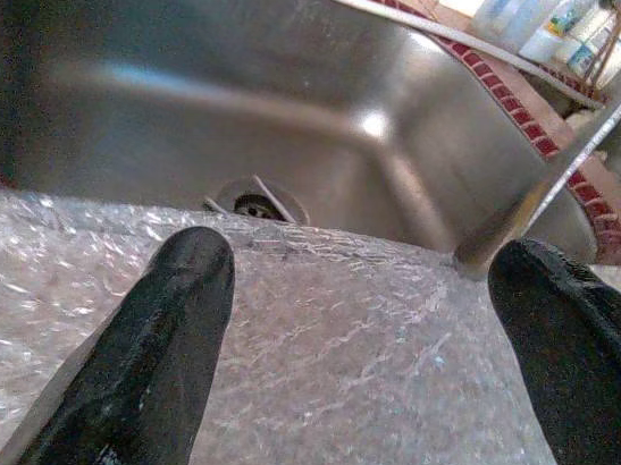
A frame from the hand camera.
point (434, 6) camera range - 52cm
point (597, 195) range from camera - 36cm
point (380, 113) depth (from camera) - 52cm
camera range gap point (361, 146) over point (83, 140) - 16cm
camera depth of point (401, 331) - 14cm
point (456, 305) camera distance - 15cm
